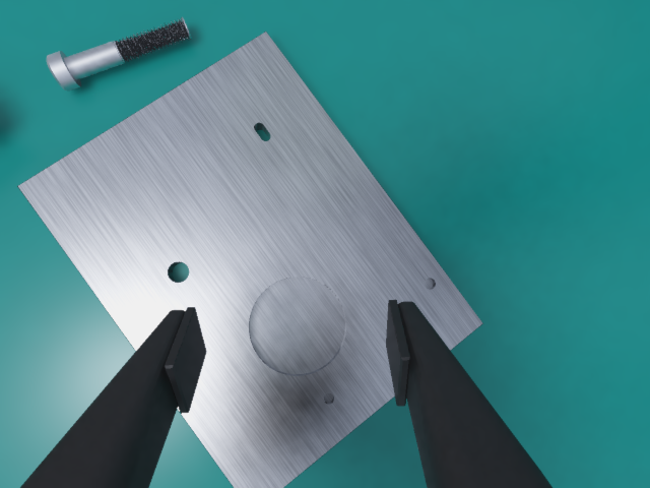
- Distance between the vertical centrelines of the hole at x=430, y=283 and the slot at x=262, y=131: 10 cm
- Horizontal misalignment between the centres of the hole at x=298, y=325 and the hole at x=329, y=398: 3 cm
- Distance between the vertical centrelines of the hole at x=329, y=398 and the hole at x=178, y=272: 8 cm
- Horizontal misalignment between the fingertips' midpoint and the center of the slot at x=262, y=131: 8 cm
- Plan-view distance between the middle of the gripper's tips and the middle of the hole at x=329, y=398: 4 cm
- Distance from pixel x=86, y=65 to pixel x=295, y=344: 15 cm
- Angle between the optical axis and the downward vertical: 9°
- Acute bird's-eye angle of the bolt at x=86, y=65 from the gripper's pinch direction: 23°
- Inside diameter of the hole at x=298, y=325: 4 cm
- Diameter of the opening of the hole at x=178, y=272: 1 cm
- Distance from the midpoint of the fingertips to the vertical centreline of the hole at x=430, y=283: 6 cm
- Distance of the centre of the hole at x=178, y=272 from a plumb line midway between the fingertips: 5 cm
